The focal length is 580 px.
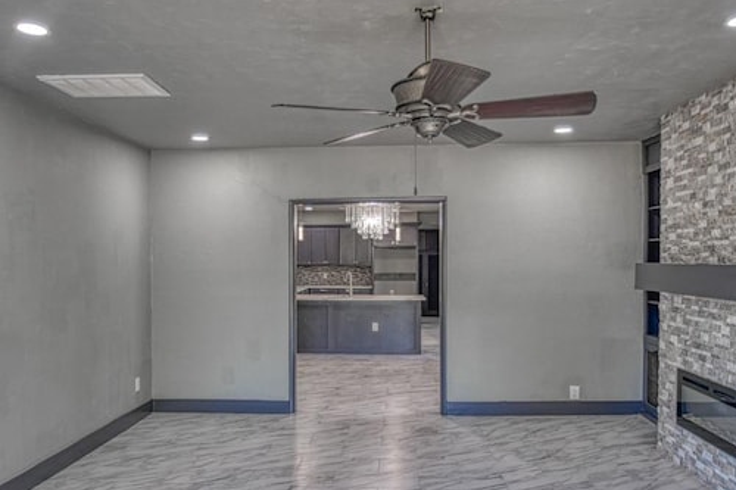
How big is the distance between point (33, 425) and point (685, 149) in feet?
15.9

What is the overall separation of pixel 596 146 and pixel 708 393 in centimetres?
259

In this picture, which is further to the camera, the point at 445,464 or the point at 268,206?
the point at 268,206

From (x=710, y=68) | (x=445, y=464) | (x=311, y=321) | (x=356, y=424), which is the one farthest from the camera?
(x=311, y=321)

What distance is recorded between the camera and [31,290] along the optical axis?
148 inches

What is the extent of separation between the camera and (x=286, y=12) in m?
2.57

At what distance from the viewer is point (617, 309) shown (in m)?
5.50

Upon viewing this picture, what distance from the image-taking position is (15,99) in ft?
12.0

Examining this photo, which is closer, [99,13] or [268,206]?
[99,13]

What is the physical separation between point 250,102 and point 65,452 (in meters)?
2.85

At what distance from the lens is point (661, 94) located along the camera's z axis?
392 centimetres

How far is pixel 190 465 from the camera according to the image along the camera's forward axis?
4148mm

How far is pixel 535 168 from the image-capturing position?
5563 mm

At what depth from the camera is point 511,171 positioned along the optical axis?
557 cm

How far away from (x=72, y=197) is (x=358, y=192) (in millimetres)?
2515

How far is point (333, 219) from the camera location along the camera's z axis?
1233cm

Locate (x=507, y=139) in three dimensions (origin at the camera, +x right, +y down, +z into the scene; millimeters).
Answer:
(1273, -969, 5355)

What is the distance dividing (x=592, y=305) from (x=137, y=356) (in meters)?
4.31

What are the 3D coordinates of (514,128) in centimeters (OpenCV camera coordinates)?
(123, -98, 492)

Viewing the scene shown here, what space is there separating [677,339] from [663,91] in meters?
1.74

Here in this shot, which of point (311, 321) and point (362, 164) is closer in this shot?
point (362, 164)

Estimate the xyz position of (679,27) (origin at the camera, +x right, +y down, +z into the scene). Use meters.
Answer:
(1.47, -1.03, 2.80)

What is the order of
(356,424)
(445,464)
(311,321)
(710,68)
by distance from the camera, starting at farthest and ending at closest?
(311,321) → (356,424) → (445,464) → (710,68)
